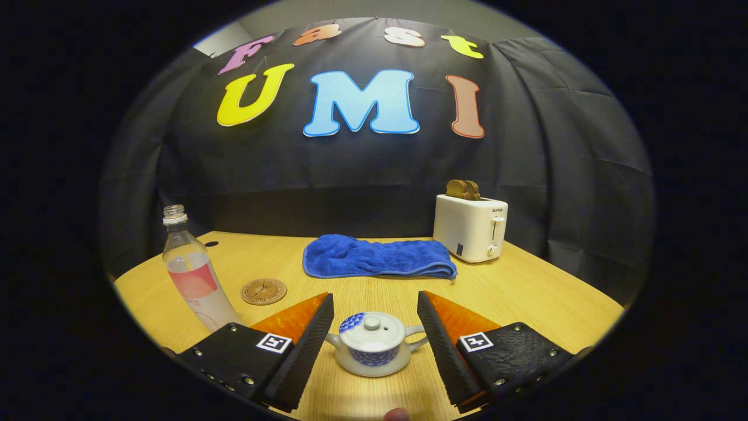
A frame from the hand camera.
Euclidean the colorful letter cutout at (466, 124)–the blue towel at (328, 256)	63.9cm
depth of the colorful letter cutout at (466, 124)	51.8cm
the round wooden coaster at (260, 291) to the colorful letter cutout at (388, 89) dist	70.4cm
